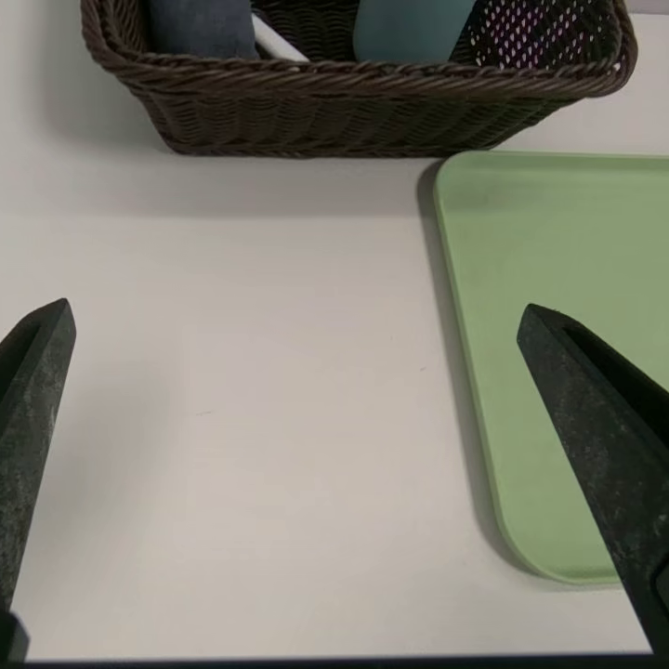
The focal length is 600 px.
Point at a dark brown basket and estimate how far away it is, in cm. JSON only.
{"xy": [538, 38], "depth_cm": 38.5}
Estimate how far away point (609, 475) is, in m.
0.095
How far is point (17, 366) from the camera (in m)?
0.100
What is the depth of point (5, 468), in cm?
8.6
